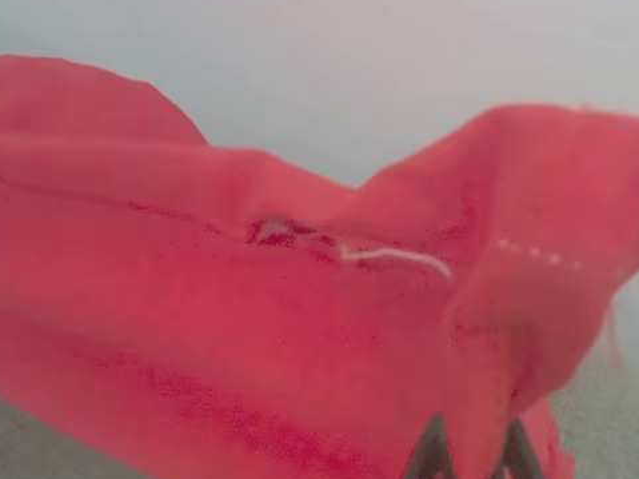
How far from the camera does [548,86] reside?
347 mm

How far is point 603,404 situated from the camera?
24.5 centimetres

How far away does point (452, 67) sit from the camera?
369 millimetres

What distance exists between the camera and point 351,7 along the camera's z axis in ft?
1.232

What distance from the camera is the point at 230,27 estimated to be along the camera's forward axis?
42.5cm

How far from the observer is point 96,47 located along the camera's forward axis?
48.9 cm

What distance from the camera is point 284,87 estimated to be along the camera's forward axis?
1.432 feet

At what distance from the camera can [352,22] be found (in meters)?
0.381
